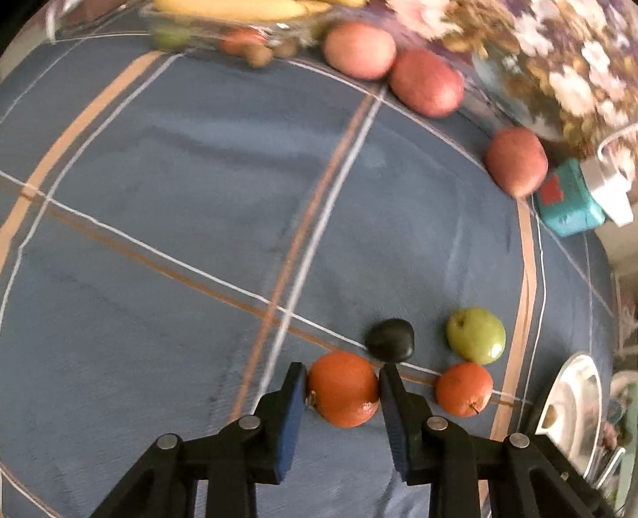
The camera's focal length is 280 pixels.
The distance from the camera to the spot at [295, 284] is 0.16 m.
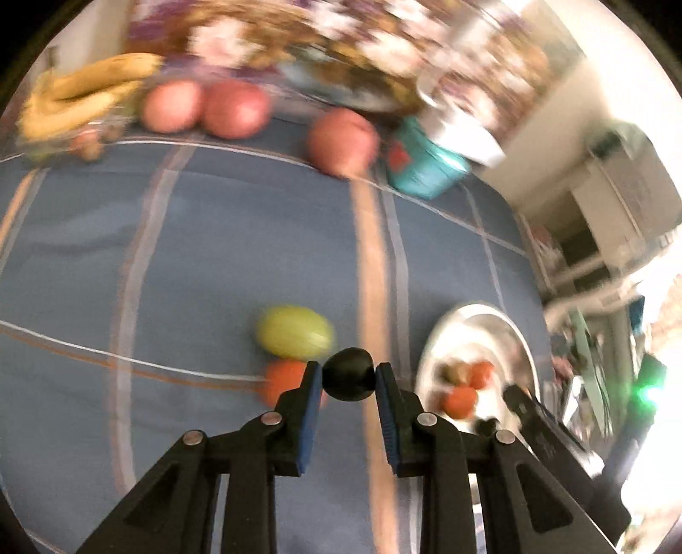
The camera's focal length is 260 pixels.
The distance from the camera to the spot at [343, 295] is 0.22 m.
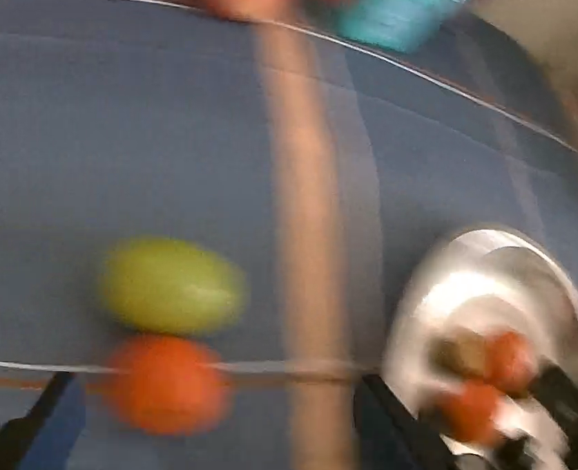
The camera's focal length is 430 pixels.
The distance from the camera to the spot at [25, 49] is 0.19 m.
